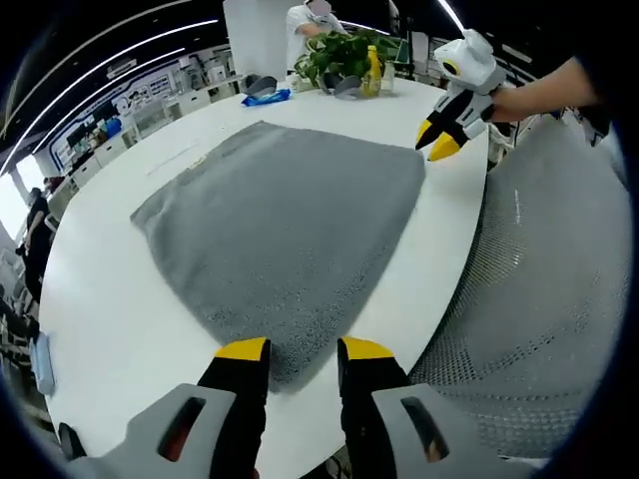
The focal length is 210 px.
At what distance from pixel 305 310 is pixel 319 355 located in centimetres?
3.7

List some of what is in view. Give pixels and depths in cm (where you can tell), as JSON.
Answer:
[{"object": "tabletop", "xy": [110, 299]}, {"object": "yellow bottle", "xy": [373, 72], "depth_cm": 54.7}, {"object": "towel", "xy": [280, 210], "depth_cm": 22.9}]

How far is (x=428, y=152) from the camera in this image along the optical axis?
0.317m

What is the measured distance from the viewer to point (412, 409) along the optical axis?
0.050m

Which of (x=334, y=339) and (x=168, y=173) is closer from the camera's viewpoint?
(x=334, y=339)

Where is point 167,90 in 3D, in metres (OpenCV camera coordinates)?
(-4.071, -4.284, 3.679)

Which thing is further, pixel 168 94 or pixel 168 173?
pixel 168 94

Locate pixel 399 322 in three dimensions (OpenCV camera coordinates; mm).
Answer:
(68, 62, 145)

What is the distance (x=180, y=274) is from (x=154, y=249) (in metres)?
0.071

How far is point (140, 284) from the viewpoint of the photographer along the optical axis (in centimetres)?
18.0

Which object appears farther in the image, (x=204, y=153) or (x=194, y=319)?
(x=204, y=153)

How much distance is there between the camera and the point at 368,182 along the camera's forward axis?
25.4 centimetres

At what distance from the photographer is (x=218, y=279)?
6.97 inches

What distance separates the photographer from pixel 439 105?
221 mm

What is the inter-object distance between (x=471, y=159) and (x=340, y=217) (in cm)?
33.7

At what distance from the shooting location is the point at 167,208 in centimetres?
26.2

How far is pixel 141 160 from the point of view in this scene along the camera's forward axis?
1.514 feet

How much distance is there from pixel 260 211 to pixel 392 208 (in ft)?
0.488
